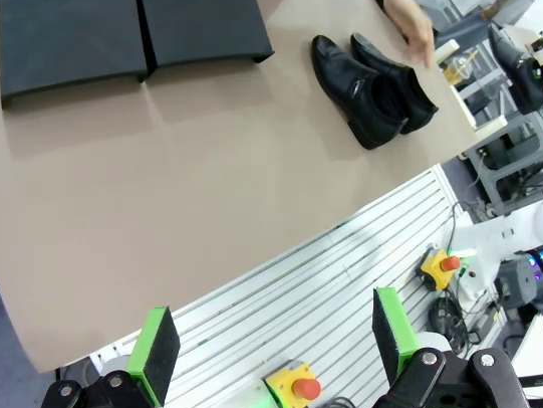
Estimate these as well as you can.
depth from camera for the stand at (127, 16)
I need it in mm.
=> Around 458 millimetres
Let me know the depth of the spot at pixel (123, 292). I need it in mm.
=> Around 433 millimetres
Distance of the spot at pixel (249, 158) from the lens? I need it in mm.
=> Around 582 millimetres
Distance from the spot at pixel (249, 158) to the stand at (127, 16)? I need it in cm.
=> Around 29.5 centimetres
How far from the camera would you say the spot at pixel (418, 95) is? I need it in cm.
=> Around 72.9 centimetres
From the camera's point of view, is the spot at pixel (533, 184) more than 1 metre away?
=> Yes
